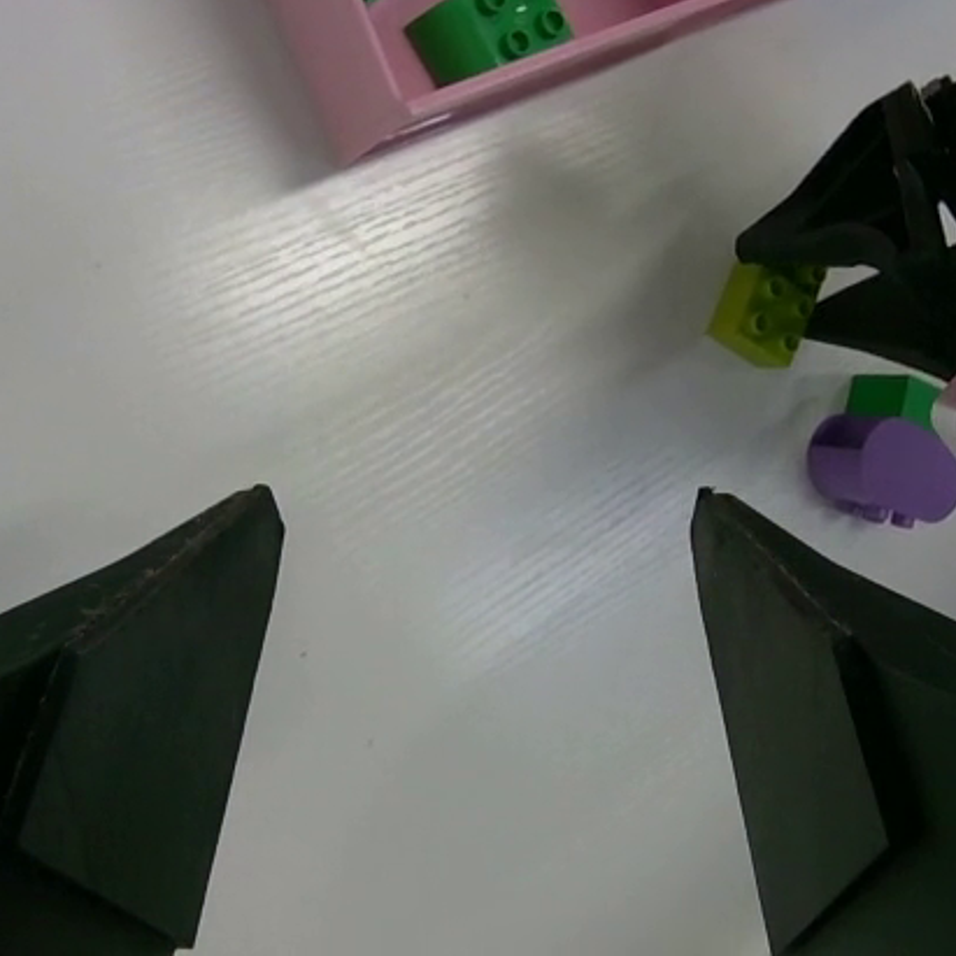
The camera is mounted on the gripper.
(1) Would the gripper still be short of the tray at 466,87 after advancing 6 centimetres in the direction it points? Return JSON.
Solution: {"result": true}
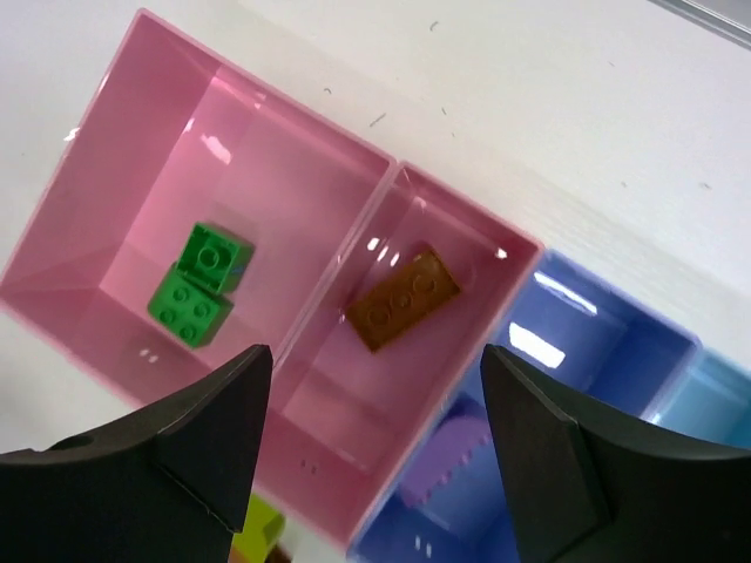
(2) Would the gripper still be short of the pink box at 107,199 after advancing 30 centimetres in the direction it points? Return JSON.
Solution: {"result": false}
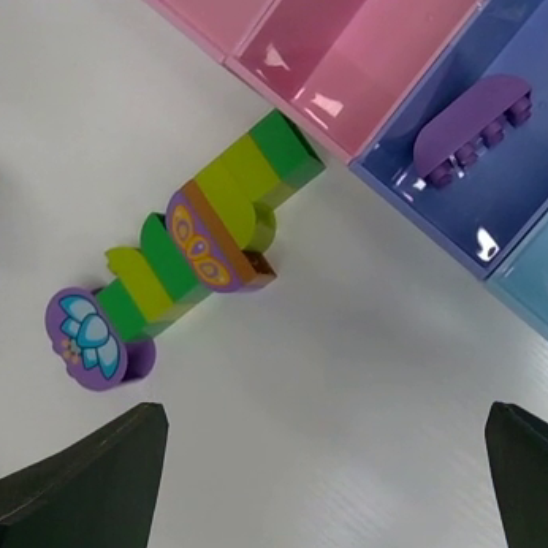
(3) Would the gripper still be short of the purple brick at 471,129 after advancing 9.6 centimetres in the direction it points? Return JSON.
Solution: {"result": true}
